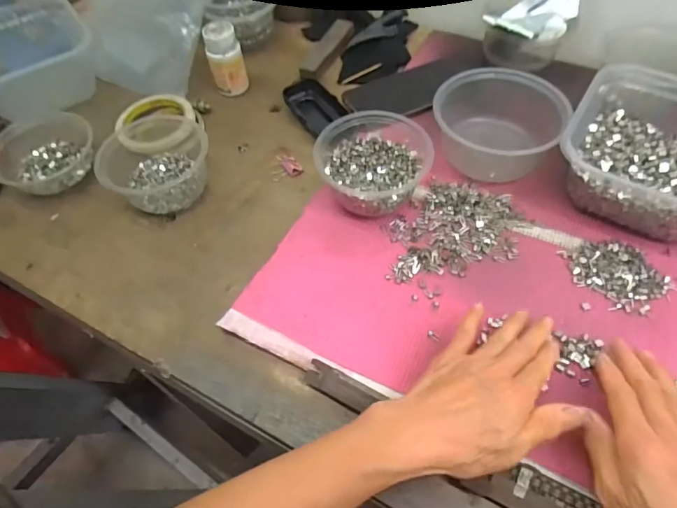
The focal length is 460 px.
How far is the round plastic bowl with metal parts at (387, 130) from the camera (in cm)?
48.4
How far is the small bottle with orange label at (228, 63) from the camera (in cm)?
59.4
